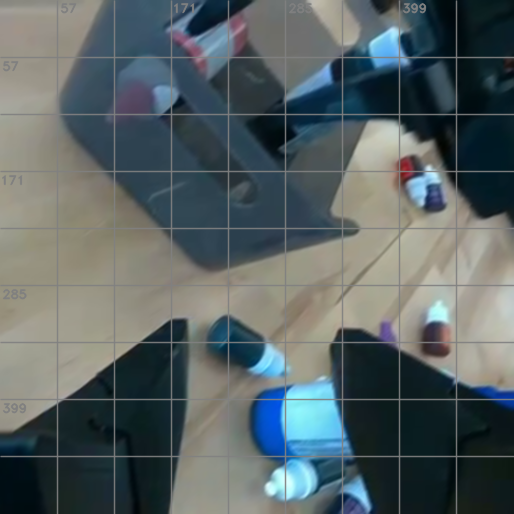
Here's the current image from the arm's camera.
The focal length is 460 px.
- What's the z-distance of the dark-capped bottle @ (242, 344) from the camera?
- 22.3 cm.
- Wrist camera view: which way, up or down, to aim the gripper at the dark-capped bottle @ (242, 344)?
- Down.
